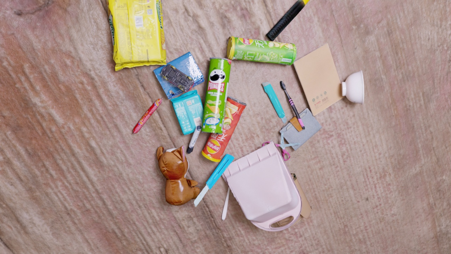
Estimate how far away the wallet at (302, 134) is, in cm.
115.2
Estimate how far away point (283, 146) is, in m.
1.145
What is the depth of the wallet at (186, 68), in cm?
101.9
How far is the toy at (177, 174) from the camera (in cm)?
107.0
